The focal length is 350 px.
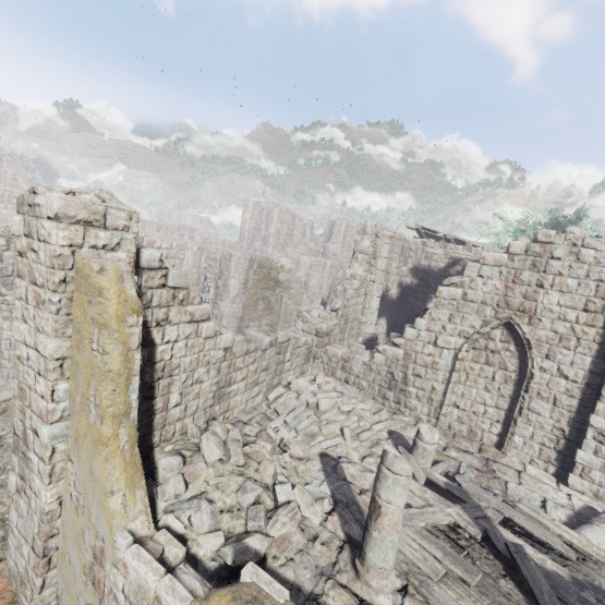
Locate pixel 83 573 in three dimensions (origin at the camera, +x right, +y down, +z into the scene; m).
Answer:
(-3.58, 4.41, 5.84)

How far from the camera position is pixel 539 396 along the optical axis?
35.1 feet

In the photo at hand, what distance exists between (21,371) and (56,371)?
1058 mm

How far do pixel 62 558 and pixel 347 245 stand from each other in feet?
156

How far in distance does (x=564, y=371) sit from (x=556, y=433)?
71.7 inches

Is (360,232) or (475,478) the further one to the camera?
(360,232)

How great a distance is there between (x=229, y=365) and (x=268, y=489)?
3.50 m

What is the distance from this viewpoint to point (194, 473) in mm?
7163

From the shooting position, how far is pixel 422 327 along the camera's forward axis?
1220 centimetres

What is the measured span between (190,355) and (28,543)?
4212 mm

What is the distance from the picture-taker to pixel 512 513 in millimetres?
8157

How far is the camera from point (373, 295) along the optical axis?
17.7m

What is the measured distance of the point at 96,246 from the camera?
5580 millimetres

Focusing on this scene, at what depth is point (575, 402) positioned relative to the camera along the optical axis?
10285 mm

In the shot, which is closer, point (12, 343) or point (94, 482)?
point (94, 482)

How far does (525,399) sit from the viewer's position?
1078cm

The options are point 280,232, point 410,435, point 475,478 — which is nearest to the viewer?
point 475,478

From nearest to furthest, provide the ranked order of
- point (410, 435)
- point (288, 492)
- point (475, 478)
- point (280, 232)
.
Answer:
point (288, 492), point (475, 478), point (410, 435), point (280, 232)

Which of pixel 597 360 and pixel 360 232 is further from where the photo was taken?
pixel 360 232

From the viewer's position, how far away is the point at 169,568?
5.21 m

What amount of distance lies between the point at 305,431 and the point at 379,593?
4535 mm

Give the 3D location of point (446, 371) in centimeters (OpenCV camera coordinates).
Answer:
(482, 227, 1196)

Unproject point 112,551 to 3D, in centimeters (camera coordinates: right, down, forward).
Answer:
(-284, 370, 533)
